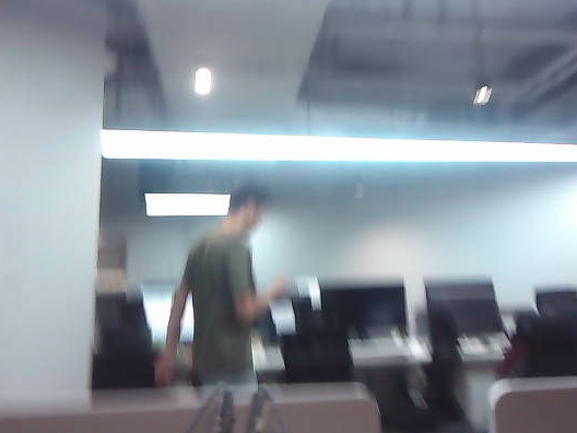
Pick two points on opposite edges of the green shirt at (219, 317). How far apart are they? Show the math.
True span: about 64.3 cm
Endpoints: (219, 234), (219, 373)
Span in pixels = 373 - 234 = 139 px
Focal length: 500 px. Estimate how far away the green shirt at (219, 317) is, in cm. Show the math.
Depth = focal length * true span / span in pixels = 500 * 64.3 / 139 = 231.3 cm
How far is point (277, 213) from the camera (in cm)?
528.7
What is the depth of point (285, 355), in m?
3.48
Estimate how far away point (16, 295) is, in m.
2.16
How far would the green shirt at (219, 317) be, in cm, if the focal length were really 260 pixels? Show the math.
Depth = focal length * true span / span in pixels = 260 * 64.3 / 139 = 120.3 cm
